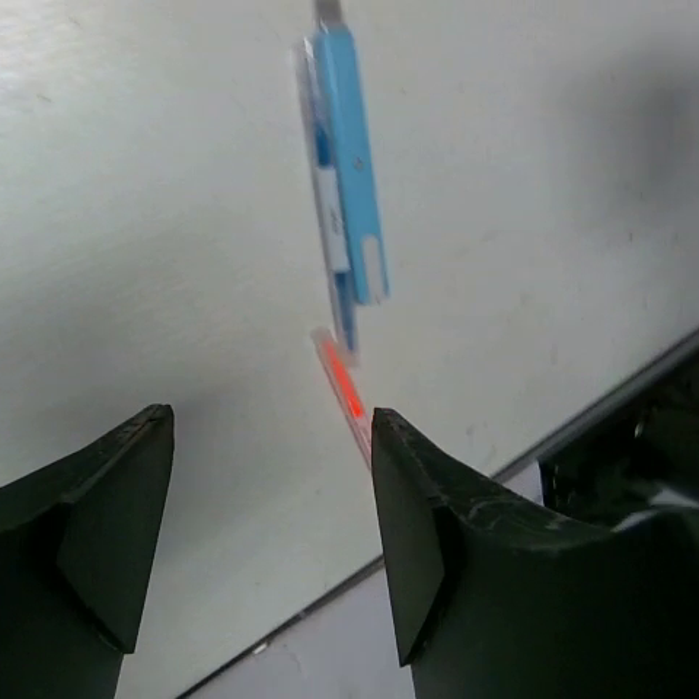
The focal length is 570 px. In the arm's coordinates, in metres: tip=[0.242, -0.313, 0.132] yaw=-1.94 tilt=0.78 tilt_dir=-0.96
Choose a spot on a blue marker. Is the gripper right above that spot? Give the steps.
Blue marker: pixel (335, 51)
Going straight down, the gripper lands at: (148, 331)
Offset right in the picture ≈ 0.088 m
Offset up in the picture ≈ 0.120 m
Picture right, in the arm's axes = (cos(yaw), sin(yaw)) = (cos(-1.94), sin(-1.94)) = (-0.361, -0.933)
Picture up, in the arm's axes = (-sin(yaw), cos(yaw)) = (0.933, -0.361)
Move = offset right * picture right + offset up * picture up = 0.088 * (-0.361, -0.933) + 0.120 * (0.933, -0.361) = (0.080, -0.125) m
Target = tip + move = (0.242, -0.313) + (0.080, -0.125) = (0.322, -0.438) m
Distance to move = sqrt(0.080^2 + (-0.125)^2) = 0.148 m
Lined up (within 0.02 m)? 0.148 >= 0.02, so no
